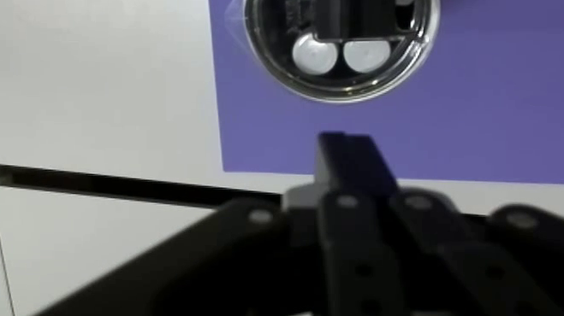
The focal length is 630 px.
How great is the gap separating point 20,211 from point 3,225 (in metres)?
0.023

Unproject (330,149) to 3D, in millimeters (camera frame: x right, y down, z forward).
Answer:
(12, -2, 159)

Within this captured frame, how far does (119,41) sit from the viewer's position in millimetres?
401

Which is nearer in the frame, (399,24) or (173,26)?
(399,24)

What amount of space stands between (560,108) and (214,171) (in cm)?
22.5

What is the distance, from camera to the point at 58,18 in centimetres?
39.8

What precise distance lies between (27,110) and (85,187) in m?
0.074

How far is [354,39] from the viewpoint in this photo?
11.30 inches

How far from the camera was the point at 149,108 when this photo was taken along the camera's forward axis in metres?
0.423

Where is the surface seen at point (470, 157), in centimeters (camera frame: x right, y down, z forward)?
(12.0, -0.1, 41.5)

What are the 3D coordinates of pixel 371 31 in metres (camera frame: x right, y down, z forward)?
(0.040, -0.058, 0.284)

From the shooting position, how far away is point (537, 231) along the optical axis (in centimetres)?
12.2

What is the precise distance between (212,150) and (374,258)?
33.7cm

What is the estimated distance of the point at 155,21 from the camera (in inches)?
15.43

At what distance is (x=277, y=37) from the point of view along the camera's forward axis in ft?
0.945

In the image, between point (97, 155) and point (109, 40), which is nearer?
point (109, 40)

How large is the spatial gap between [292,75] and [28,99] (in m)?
0.228

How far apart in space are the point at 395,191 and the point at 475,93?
10.83 inches

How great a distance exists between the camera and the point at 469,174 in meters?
0.421

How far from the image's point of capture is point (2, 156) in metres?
0.457

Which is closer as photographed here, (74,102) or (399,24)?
(399,24)

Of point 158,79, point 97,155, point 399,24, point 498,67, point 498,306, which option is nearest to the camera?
point 498,306

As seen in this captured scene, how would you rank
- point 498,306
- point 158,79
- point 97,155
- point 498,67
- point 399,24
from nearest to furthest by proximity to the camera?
point 498,306 → point 399,24 → point 498,67 → point 158,79 → point 97,155
